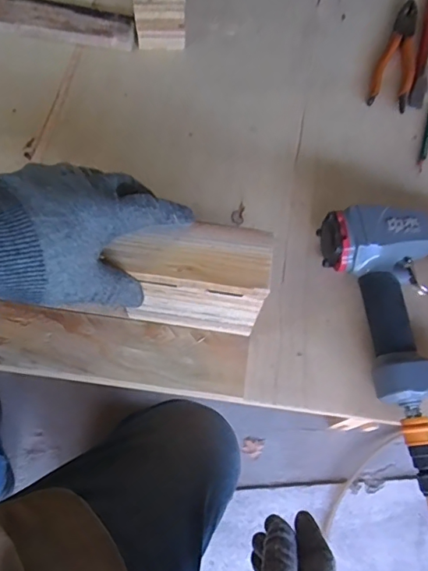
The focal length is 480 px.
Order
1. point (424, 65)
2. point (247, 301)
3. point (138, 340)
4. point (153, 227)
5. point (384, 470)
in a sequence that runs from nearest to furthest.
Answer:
point (153, 227)
point (247, 301)
point (138, 340)
point (424, 65)
point (384, 470)

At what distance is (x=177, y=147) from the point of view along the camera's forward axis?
563mm

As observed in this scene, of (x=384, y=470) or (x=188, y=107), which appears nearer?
(x=188, y=107)

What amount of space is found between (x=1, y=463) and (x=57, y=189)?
0.748 meters

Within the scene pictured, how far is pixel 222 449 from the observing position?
562mm

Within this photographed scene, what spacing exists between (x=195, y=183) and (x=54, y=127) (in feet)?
0.591

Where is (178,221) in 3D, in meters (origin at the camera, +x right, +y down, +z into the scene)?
(-0.027, -0.048, 0.364)

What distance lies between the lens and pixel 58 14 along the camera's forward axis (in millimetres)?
613

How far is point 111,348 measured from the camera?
0.443 meters

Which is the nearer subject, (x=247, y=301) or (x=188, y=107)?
(x=247, y=301)

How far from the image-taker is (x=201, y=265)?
1.227 feet

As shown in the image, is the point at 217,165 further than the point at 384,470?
No

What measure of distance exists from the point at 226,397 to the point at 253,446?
2.025ft

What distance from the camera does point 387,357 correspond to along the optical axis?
44.2 cm

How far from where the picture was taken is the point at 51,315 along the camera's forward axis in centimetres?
45.4

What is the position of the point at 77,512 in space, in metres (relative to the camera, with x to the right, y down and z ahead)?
(-0.132, 0.220, 0.457)

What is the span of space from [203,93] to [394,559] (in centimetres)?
92.7

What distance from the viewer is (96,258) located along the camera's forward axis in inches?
13.10

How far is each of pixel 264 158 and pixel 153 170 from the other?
0.129 m

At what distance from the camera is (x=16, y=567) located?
1.278 feet

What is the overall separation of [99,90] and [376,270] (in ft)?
1.275

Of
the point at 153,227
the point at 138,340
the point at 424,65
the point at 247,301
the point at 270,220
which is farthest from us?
the point at 424,65

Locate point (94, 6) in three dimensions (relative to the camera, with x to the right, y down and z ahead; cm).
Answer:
(-15.6, -36.5, 64.0)
